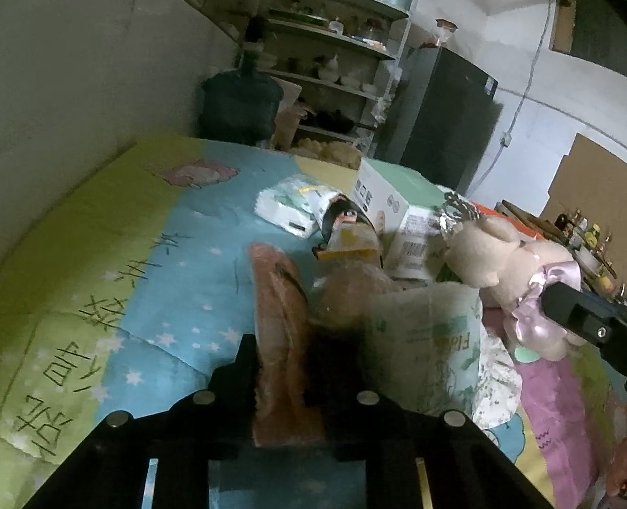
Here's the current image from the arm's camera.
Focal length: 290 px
Operator: Depth estimate for the spot at pixel (x=359, y=157), please.
Robot: Looking through the camera, the spot at pixel (x=359, y=157) is about 49.4 inches away.
Operator: Find the distance between the spot at pixel (x=445, y=417) and the camera.
Robot: In camera coordinates, the spot at pixel (x=445, y=417) has a depth of 2.6 inches.
Operator: So is the spot at pixel (x=480, y=131) further from the camera than 40 inches, would you say? (Y/N)
Robot: Y
Operator: distance the spot at pixel (x=243, y=315) and the spot at pixel (x=392, y=307)
Robot: In the real scene, the spot at pixel (x=243, y=315) and the spot at pixel (x=392, y=307) are separated by 3.2 inches, point to point.
Operator: Find the distance between the spot at pixel (x=392, y=307) and the camera.
Robot: The depth at the spot at pixel (x=392, y=307) is 4.4 inches.
